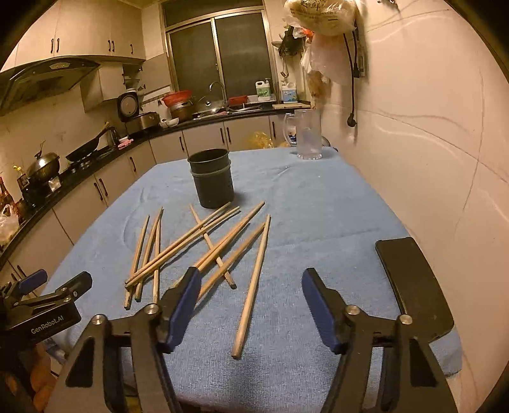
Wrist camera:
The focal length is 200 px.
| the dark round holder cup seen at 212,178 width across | 7.2 centimetres. |
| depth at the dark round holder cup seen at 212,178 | 34.6 centimetres. |
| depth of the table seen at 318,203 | 35.3 centimetres. |
